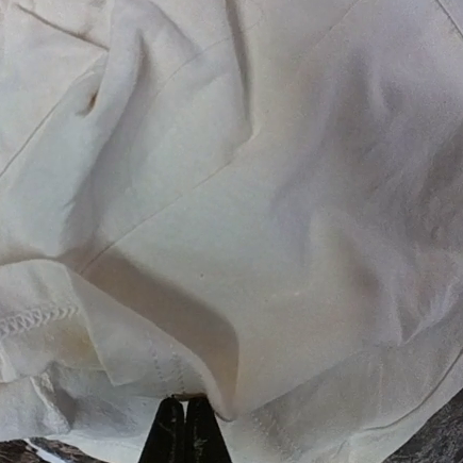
Prompt: How far must you still advance to be level with the garment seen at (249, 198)? (in millimetres) Number only.
Response: 23

Prompt: Up or down from the gripper's aim in the wrist cam: how far to the garment? (in millimetres) Number only. Count down as positive.
Response: -59

Prompt: Compared with the jaws, is the garment on the left or the right?
Response: right

